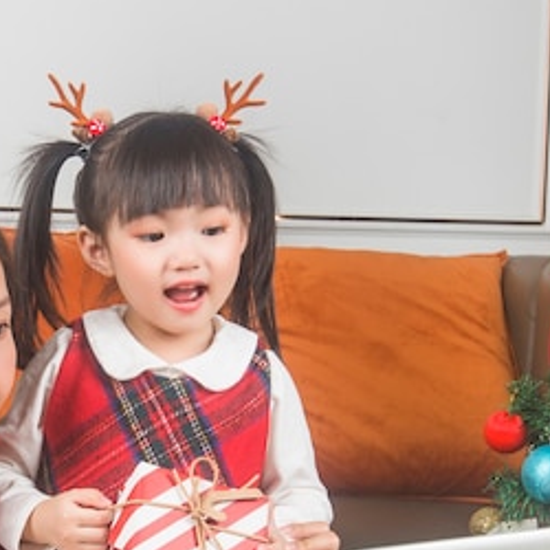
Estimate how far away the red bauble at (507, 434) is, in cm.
224.6
